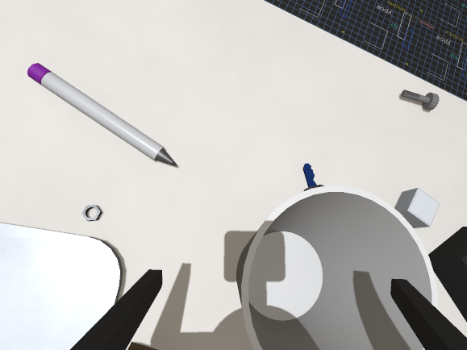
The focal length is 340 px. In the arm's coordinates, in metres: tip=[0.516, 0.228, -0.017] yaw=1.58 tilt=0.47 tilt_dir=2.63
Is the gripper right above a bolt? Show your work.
Bolt: pixel (425, 100)
Where the gripper would land: (242, 270)
Error right in the picture ≈ 0.154 m
Error up in the picture ≈ 0.142 m
Picture right, in the arm's axes = (cos(yaw), sin(yaw)) = (cos(1.58), sin(1.58)) = (-0.009, 1.000)
Picture up, in the arm's axes = (-sin(yaw), cos(yaw)) = (-1.000, -0.009)
Move = error right × picture right + error up × picture up = 0.154 × (-0.009, 1.000) + 0.142 × (-1.000, -0.009) = (-0.143, 0.153) m
New position = tip + move = (0.516, 0.228) + (-0.143, 0.153) = (0.373, 0.381) m
Distance to move = √((-0.143)² + 0.153²) = 0.209 m
Lined up (within 0.02 m)? 0.209 ≥ 0.02, so no
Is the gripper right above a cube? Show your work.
Cube: pixel (417, 207)
Where the gripper would land: (242, 270)
Error right in the picture ≈ 0.127 m
Error up in the picture ≈ 0.047 m
Picture right, in the arm's axes = (cos(yaw), sin(yaw)) = (cos(1.58), sin(1.58)) = (-0.009, 1.000)
Picture up, in the arm's axes = (-sin(yaw), cos(yaw)) = (-1.000, -0.009)
Move = error right × picture right + error up × picture up = 0.127 × (-0.009, 1.000) + 0.047 × (-1.000, -0.009) = (-0.048, 0.127) m
New position = tip + move = (0.516, 0.228) + (-0.048, 0.127) = (0.468, 0.355) m
Distance to move = √((-0.048)² + 0.127²) = 0.136 m
Lined up (within 0.02 m)? 0.136 ≥ 0.02, so no
